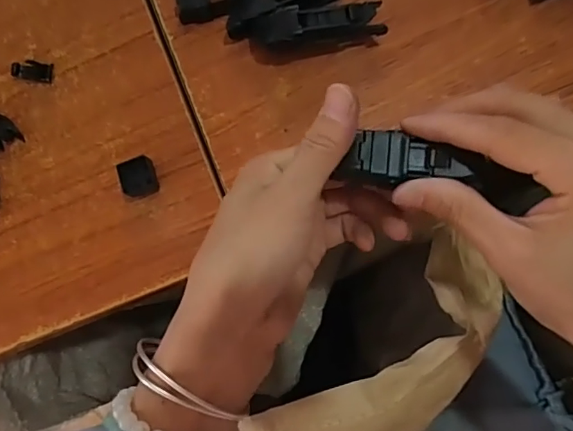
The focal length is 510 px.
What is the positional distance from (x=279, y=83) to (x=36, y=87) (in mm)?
161

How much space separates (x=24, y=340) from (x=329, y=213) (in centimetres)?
20.9

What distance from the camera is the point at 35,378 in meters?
0.384

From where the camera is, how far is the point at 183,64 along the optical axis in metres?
0.324

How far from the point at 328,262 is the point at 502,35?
0.201 meters

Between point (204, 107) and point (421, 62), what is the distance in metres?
0.136

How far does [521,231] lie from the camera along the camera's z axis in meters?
0.200

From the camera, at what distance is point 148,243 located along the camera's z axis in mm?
316

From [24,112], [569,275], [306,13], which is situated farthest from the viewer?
[24,112]

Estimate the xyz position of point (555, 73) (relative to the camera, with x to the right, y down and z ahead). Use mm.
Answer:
(157, -83, 309)

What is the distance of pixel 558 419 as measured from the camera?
1.295 ft

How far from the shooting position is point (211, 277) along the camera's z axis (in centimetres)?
20.2

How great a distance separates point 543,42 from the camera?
313mm

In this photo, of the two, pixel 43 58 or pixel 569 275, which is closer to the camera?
pixel 569 275

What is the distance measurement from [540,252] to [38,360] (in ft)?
1.182

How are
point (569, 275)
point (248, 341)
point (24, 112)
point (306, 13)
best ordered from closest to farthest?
1. point (569, 275)
2. point (248, 341)
3. point (306, 13)
4. point (24, 112)

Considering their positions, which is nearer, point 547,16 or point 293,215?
point 293,215

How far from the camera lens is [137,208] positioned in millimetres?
316

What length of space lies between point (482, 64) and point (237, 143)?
0.510ft

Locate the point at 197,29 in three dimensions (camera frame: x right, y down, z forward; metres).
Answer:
(-0.057, -0.119, 0.328)

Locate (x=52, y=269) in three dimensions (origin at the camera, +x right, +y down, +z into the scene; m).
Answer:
(-0.148, 0.034, 0.316)

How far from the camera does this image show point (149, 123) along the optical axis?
0.323 m

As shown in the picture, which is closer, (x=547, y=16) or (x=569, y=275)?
(x=569, y=275)
